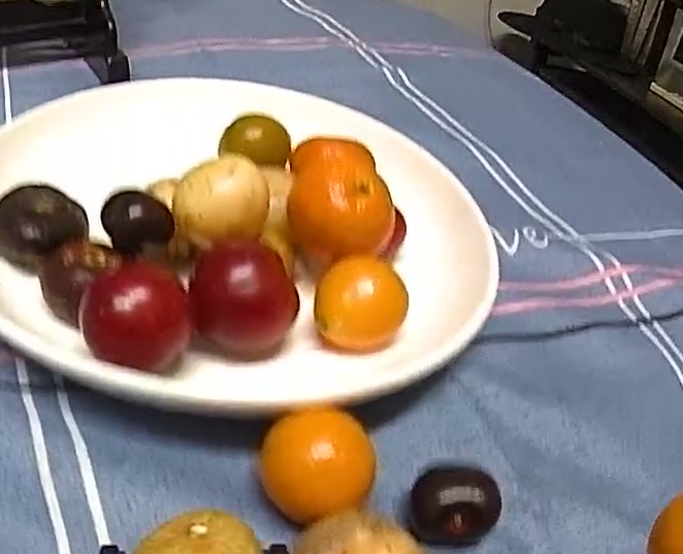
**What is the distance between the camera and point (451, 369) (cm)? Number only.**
26.8

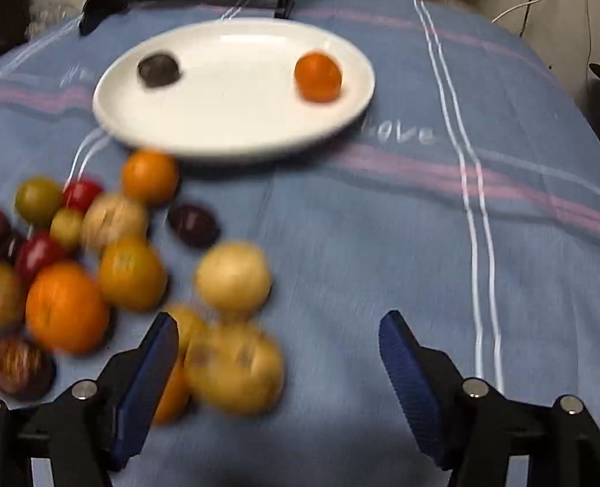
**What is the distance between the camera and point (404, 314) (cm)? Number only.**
19.2

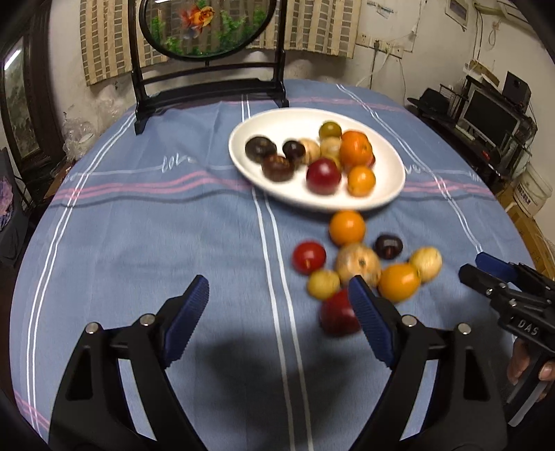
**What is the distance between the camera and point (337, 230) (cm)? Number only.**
19.9

